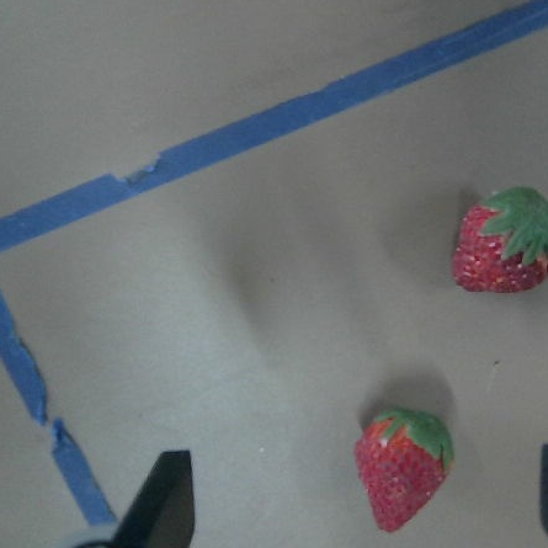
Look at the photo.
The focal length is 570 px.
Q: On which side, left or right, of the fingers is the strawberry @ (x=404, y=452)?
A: Right
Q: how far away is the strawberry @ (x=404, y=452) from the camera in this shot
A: 18.5cm
